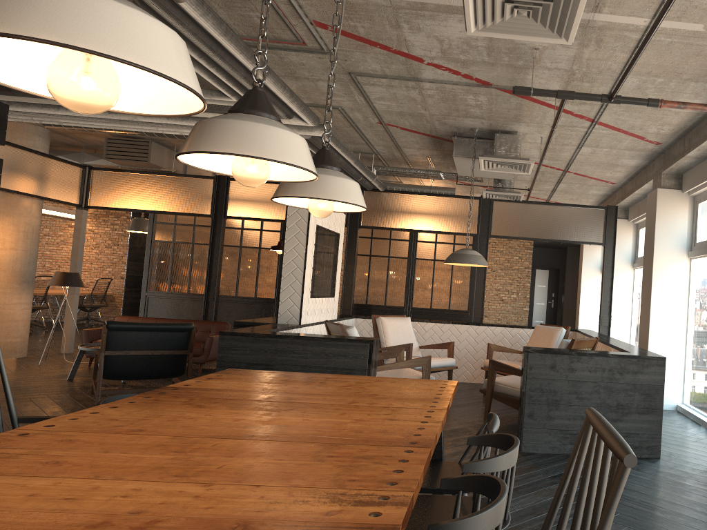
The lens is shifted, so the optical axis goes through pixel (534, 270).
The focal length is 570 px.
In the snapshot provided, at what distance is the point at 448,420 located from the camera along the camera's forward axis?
5558 mm

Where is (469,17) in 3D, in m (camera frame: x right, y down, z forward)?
(-0.36, -1.35, 3.06)

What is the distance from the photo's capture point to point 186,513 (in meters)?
1.10

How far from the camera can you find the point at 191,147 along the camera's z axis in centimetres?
146

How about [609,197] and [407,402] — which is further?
[609,197]

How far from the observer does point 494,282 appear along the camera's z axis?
1358 centimetres

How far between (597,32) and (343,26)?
182 centimetres

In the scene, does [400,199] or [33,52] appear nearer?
[33,52]

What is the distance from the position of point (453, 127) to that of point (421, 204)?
2.52 metres

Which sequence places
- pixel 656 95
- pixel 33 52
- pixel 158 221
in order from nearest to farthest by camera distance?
pixel 33 52 < pixel 656 95 < pixel 158 221

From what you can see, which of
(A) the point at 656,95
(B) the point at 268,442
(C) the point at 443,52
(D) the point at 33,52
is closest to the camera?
(D) the point at 33,52

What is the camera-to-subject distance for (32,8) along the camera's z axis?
0.81 m

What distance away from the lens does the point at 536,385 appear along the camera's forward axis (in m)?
4.62

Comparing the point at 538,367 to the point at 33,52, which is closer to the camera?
the point at 33,52

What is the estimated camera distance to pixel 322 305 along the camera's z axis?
6.31 meters

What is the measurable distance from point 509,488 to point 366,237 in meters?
8.31

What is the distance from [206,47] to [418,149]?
3.98 metres

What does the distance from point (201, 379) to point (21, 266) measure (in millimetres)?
7348

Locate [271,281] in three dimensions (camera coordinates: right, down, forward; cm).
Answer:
(-441, 17, 959)

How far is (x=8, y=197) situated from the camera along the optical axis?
750 cm

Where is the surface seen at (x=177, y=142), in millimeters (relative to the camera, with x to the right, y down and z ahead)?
(-5066, -1815, 8121)

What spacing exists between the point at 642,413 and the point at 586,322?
25.7 ft

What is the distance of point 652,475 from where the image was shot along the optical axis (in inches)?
166
